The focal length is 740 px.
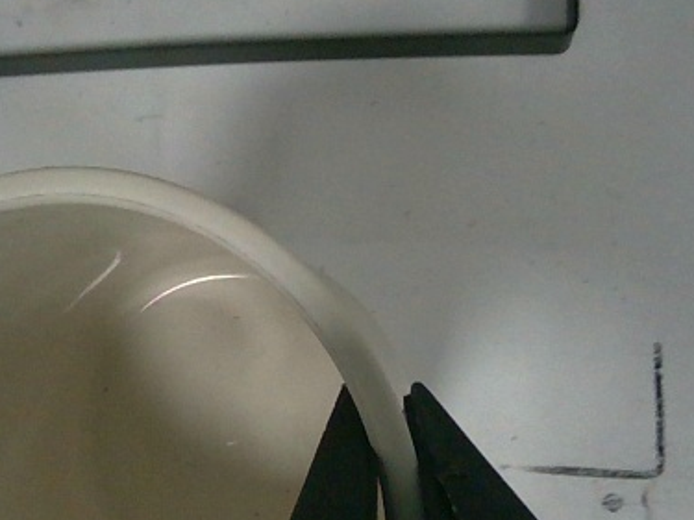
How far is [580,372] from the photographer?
20.9 cm

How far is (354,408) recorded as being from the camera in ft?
0.295

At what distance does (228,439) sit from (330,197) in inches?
3.55

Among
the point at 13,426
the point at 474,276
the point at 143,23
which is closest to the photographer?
the point at 13,426

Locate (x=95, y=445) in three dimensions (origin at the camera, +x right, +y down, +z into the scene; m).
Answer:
(-0.055, 0.040, 0.157)

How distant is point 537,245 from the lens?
0.216m

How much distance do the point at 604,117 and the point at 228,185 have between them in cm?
11.4

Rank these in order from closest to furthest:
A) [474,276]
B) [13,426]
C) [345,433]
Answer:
[345,433] → [13,426] → [474,276]

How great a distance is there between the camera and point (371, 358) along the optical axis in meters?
0.089

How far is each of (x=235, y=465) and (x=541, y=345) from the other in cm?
9.7

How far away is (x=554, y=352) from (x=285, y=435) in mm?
90

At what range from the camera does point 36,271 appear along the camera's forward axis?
124mm

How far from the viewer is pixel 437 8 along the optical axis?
224 millimetres

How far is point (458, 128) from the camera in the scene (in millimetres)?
223

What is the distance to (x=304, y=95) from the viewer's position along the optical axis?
9.08 inches

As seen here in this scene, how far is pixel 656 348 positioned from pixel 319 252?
0.097 metres

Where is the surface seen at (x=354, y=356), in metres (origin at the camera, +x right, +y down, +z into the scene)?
(0.001, 0.011, 0.088)

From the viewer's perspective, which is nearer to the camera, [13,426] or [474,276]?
[13,426]

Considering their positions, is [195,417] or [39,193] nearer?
[39,193]

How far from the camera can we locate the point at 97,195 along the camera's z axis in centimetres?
9.0

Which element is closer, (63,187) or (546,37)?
(63,187)

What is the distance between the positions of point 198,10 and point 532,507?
0.591ft

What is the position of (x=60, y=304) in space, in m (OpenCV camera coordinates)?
(-0.056, 0.009, 0.140)
